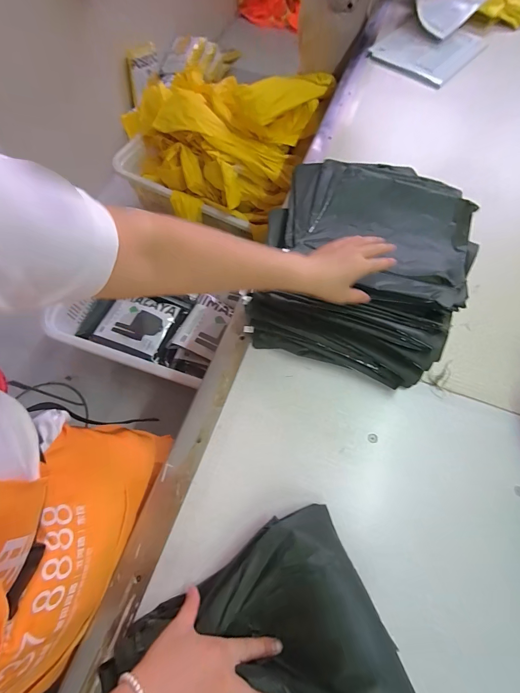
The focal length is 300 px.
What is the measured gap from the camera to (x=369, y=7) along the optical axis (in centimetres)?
95.7

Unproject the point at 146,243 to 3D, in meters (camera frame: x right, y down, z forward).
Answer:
(-0.106, -0.096, 0.281)

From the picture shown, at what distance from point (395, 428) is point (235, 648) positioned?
34.1 centimetres

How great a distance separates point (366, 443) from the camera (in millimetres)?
465

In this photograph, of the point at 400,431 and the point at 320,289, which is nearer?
the point at 320,289

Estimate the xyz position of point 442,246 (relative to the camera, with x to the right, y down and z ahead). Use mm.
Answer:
(330, -181, 546)

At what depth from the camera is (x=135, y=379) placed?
1534mm

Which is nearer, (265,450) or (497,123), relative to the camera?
(265,450)

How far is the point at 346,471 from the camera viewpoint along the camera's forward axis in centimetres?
44.7

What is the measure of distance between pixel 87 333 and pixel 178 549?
0.92 meters

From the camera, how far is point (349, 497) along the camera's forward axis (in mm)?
433

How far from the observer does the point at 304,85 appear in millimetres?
974

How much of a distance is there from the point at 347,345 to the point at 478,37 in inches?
44.09

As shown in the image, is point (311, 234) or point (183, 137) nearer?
point (311, 234)

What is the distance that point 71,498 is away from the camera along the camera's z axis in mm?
336

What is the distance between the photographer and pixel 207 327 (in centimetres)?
98.1

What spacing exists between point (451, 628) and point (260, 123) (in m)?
1.32

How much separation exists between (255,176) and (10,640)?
3.949 feet

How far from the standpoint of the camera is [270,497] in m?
0.43

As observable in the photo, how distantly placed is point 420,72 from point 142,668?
1.32m

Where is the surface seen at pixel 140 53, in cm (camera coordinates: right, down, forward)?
(-61.9, -151.4, 156.3)

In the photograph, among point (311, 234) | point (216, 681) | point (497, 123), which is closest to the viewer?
point (216, 681)

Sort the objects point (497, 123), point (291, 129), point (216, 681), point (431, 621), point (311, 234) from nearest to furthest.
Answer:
point (216, 681), point (431, 621), point (311, 234), point (497, 123), point (291, 129)
